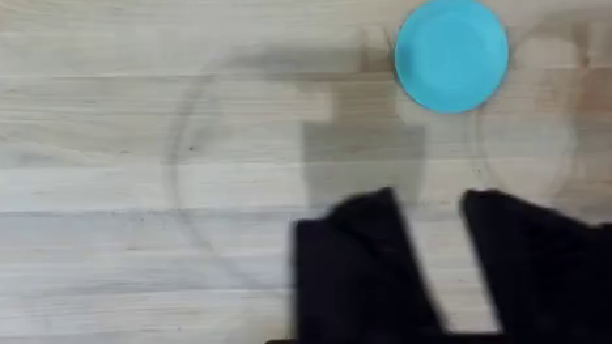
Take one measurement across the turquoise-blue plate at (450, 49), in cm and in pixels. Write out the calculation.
Physical size ≈ 11.5 cm
Edges: (394, 54), (508, 54)
Size in pixels = 508 - 394 = 114 px
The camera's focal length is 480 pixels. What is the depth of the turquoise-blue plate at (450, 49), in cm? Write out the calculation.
Distance from the camera = focal length * physical size / size in pixels = 480 * 11.5 / 114 = 48.4 cm
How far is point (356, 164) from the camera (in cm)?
50.1
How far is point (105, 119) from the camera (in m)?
0.489
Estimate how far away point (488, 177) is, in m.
0.506
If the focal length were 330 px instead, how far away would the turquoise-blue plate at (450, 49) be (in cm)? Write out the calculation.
Distance from the camera = focal length * physical size / size in pixels = 330 * 11.5 / 114 = 33.3 cm
